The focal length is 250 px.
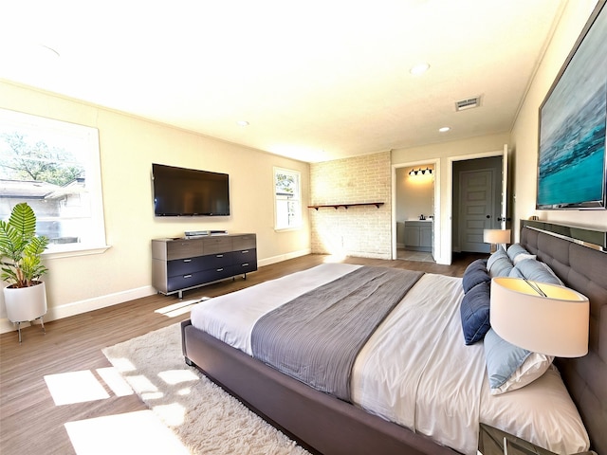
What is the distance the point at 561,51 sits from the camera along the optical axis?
1.84 meters

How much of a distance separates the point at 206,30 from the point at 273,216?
4.28 metres

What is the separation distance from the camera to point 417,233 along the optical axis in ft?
23.3

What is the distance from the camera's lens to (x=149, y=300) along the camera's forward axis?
3613mm

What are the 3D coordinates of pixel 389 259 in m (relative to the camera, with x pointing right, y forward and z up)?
(2.04, 6.05, -0.76)

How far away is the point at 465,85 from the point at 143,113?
13.5 ft

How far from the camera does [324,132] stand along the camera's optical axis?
4.48 m

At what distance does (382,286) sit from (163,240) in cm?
308

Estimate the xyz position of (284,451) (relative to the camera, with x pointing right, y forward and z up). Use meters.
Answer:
(-0.10, 1.31, -1.15)

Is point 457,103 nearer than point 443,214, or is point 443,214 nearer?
point 457,103

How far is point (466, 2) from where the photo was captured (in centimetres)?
176

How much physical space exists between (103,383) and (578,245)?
300 cm

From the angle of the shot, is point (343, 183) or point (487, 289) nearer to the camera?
point (487, 289)

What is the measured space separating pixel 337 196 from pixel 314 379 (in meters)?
5.81

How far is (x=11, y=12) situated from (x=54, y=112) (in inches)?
60.2

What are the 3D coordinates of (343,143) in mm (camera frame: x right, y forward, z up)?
(829, 5238, 1727)

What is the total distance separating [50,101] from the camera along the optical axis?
9.71 feet

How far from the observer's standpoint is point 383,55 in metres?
2.33

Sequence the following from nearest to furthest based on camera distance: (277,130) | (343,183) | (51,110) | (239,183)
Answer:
(51,110) → (277,130) → (239,183) → (343,183)

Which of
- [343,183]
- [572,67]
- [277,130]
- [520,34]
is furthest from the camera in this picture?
[343,183]

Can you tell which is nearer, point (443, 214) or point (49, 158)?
point (49, 158)

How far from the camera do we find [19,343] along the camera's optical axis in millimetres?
2471

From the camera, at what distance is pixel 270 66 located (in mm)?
2479
